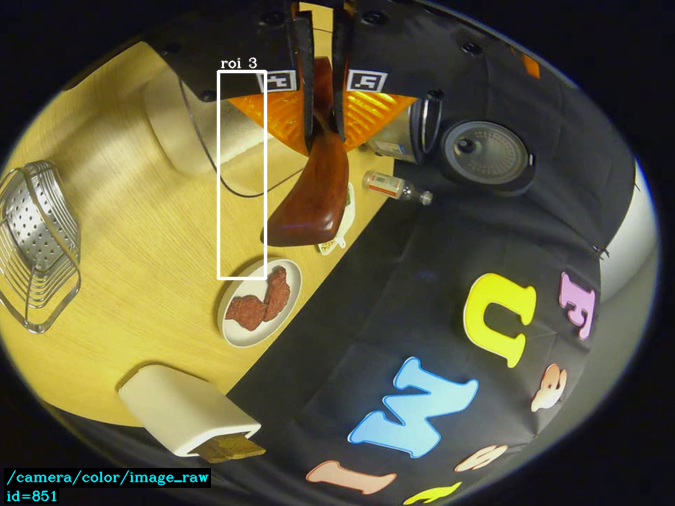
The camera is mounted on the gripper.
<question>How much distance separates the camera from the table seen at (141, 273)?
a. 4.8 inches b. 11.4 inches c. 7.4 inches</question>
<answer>c.</answer>
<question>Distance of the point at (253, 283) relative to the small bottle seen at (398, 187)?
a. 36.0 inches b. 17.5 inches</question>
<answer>b.</answer>
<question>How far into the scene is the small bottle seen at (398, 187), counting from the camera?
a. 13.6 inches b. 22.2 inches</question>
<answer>b.</answer>
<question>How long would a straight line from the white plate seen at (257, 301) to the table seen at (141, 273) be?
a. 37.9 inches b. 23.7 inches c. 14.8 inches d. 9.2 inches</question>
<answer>d.</answer>
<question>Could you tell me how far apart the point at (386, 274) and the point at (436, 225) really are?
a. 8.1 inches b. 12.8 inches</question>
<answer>b.</answer>
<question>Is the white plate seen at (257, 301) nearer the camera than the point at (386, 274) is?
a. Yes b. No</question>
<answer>a.</answer>
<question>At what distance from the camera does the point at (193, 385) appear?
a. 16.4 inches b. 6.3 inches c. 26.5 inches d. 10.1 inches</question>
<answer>d.</answer>
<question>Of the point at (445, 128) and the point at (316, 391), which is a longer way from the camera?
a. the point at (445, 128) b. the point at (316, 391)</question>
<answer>b.</answer>
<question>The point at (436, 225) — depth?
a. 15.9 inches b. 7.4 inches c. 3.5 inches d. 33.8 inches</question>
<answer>d.</answer>
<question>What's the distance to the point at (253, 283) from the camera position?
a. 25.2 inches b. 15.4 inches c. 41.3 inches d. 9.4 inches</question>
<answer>b.</answer>
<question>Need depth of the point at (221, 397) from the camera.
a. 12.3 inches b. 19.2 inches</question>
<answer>a.</answer>
